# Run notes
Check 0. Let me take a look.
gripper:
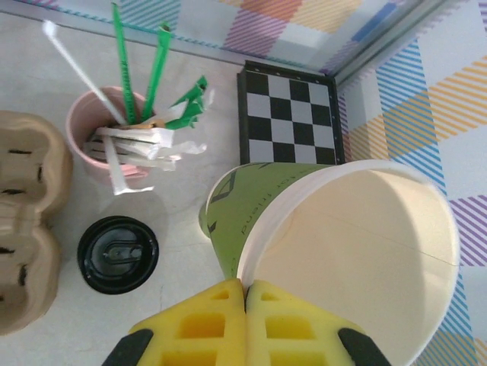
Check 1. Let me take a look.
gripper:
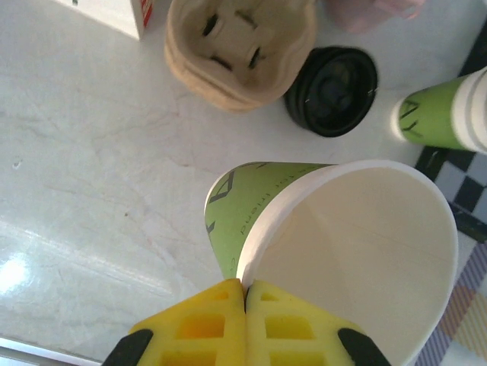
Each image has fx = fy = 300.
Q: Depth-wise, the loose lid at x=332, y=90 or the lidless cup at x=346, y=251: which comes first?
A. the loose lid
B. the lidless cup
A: B.
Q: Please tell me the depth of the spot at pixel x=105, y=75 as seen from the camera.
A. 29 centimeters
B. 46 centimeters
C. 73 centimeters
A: A.
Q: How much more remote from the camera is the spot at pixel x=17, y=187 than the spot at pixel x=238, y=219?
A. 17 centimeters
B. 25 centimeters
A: A.
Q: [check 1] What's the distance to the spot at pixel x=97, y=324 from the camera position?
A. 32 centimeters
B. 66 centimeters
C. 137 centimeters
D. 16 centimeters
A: A.
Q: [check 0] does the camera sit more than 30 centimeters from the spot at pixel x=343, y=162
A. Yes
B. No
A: A.
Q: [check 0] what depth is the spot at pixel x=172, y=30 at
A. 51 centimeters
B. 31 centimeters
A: A.
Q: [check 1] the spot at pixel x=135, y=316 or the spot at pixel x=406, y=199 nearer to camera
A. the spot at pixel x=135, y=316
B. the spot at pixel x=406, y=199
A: B.
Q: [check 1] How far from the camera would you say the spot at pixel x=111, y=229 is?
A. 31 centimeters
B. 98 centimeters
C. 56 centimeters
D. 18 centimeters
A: A.
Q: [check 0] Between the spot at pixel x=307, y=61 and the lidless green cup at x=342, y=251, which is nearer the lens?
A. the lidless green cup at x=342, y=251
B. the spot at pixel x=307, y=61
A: A.
